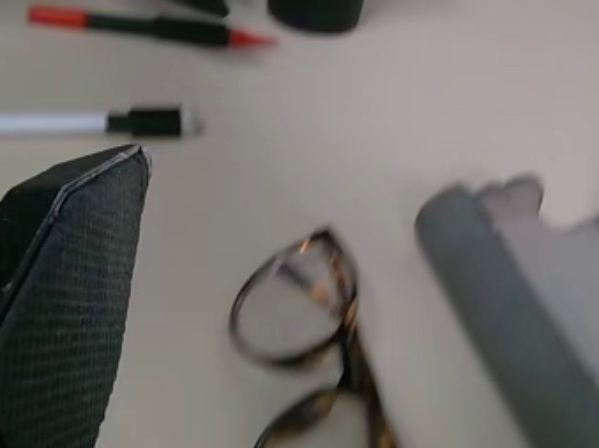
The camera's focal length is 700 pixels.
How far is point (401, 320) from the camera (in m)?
0.25
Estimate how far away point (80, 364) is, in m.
0.07
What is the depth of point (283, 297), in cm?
25.4
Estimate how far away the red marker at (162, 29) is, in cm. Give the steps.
Physical span ≈ 13.9 cm
Edge pixels: (28, 14), (274, 42)
Span in the image = sqrt((274 - 28)^2 + (42 - 14)^2) = 248 px
Depth = focal length * physical span / span in the image = 700 * 13.9 / 248 = 39.2 cm
